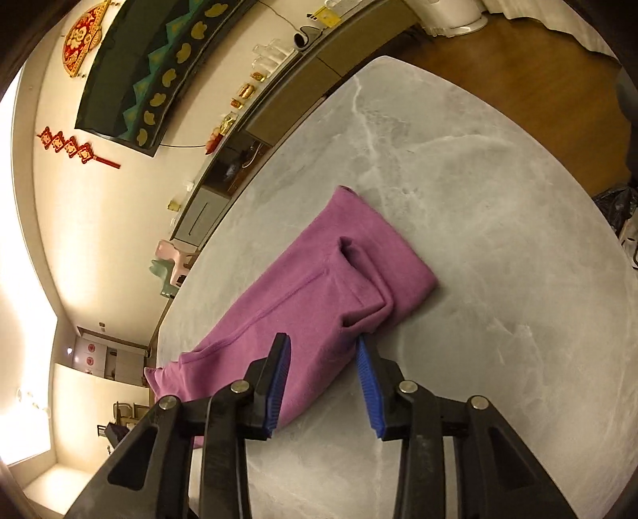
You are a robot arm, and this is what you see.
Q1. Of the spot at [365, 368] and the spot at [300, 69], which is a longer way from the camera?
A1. the spot at [300, 69]

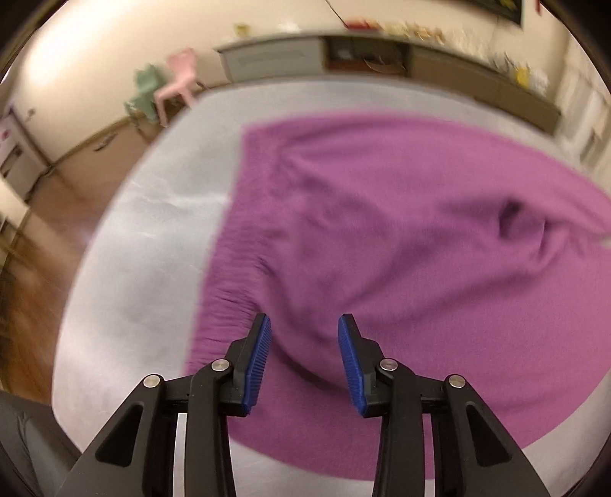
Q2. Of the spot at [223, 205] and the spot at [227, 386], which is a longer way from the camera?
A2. the spot at [223, 205]

